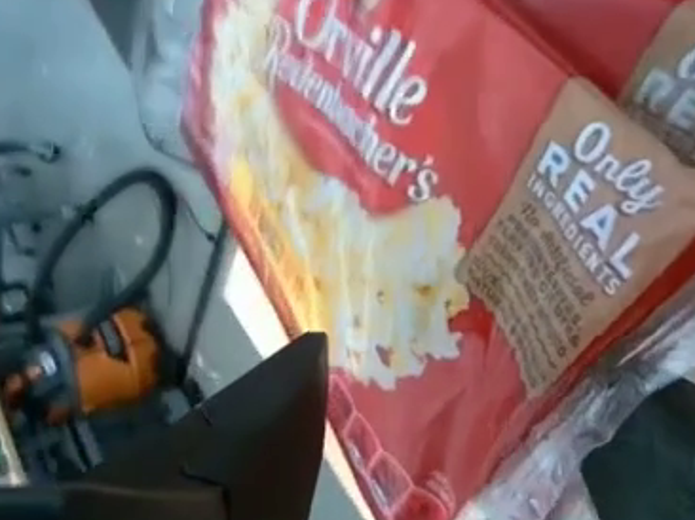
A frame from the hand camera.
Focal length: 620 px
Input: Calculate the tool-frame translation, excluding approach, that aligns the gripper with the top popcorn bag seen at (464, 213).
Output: I'd say 0.3 centimetres right and 2.5 centimetres up.
